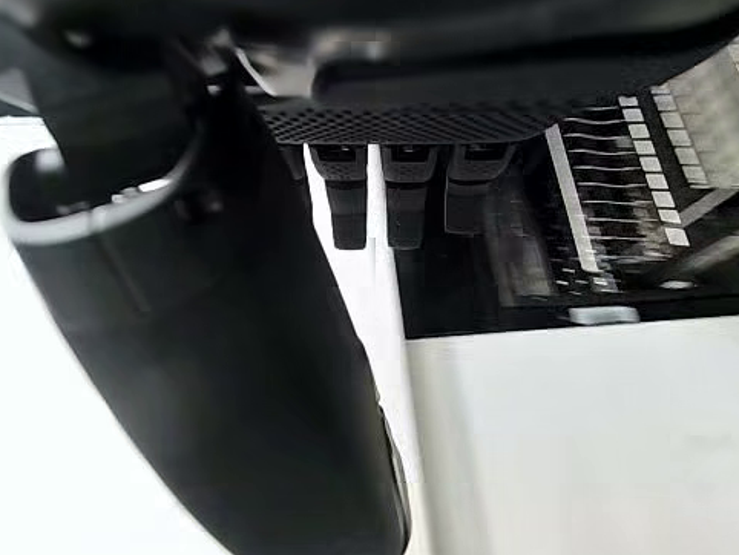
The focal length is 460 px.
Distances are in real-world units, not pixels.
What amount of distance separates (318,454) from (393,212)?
0.108 m

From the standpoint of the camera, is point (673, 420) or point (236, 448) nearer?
point (236, 448)

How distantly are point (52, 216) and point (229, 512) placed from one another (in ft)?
0.153

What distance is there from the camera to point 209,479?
0.212 feet

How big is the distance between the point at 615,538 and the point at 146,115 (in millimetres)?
421

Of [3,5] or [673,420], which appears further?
[673,420]

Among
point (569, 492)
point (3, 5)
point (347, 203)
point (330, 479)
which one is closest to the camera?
point (3, 5)

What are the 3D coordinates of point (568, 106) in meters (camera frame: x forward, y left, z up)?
(0.064, -0.028, 0.024)

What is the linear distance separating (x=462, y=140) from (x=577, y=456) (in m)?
0.365

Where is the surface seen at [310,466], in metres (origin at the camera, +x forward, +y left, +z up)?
(0.069, 0.009, -0.028)

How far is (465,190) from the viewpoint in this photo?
0.147 m

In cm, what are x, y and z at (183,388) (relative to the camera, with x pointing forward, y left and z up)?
(5.6, 2.2, -1.3)

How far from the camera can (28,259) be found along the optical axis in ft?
0.158

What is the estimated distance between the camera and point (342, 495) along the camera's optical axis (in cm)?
7.5

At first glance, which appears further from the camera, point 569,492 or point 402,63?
point 569,492

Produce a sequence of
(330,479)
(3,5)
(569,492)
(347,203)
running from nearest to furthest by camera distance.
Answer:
(3,5) → (330,479) → (347,203) → (569,492)

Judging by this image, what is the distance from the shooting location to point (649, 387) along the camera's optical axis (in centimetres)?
39.8

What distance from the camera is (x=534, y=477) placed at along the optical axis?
1.176ft

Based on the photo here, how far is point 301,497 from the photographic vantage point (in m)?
0.071

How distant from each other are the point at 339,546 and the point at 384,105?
72mm

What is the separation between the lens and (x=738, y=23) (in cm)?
5.1

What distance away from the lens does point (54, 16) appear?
4.4 centimetres

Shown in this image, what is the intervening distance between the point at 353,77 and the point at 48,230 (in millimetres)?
37
